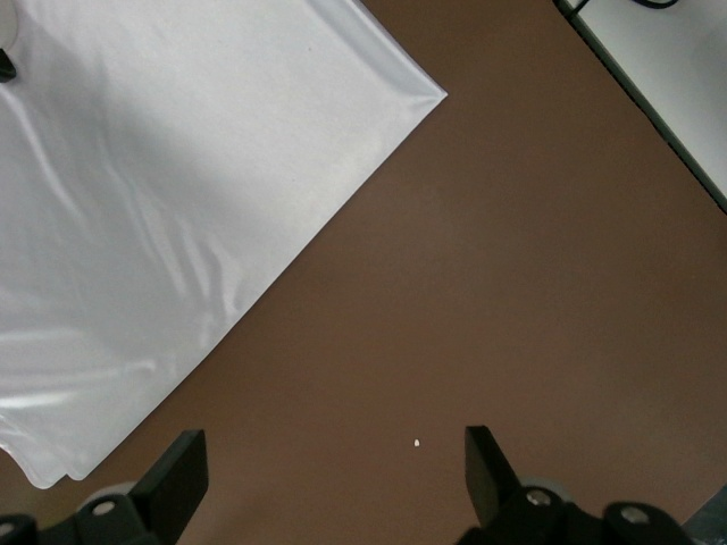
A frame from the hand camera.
Give me the depth of point (350, 198). Roughly is fine. 542 mm
What distance separates point (588, 387) from the camera? Roughly is fine. 630 mm
How far does the camera sit from point (375, 212)? Roughly is fine. 549 mm
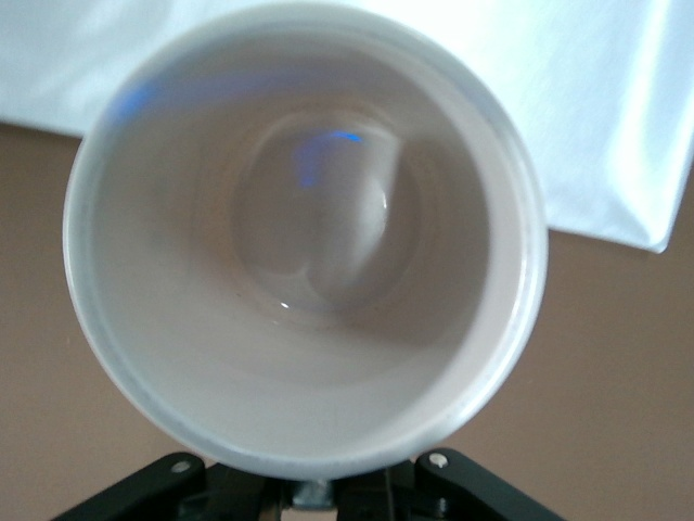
Give me the depth of point (193, 248). Roughly is fine. 132 mm
What distance separates point (118, 98) from the camera? Roughly is fine. 77 mm
How far does the camera sit from point (413, 305)? Roughly is fine. 151 mm
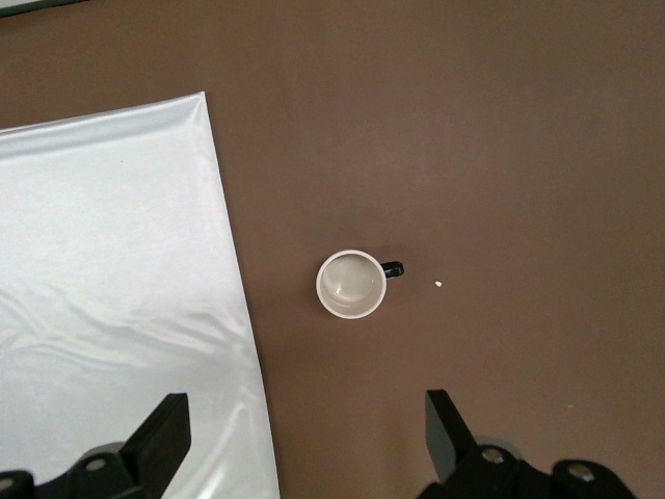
Give me the depth of point (167, 242). Roughly is fine. 630 mm
What distance separates point (367, 151) from the camera? Roughly is fine. 617 mm
How far does the camera sit from point (501, 130)? Roughly is fine. 612 mm
